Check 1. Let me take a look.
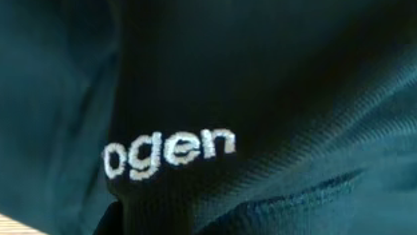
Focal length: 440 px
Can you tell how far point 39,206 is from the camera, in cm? 25.9
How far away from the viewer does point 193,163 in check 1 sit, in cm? 8.7
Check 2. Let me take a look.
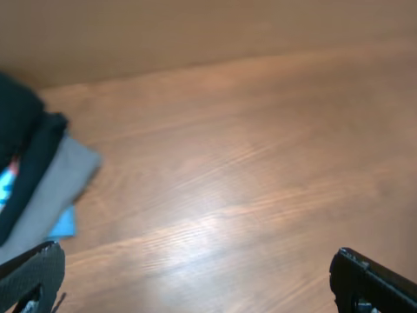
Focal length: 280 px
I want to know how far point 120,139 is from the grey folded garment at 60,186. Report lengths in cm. 16.5
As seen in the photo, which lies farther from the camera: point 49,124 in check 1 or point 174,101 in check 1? point 49,124 in check 1
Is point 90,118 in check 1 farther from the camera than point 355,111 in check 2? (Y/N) N.
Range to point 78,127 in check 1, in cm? 23.5
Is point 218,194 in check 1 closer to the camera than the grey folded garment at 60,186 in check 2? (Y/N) Y.
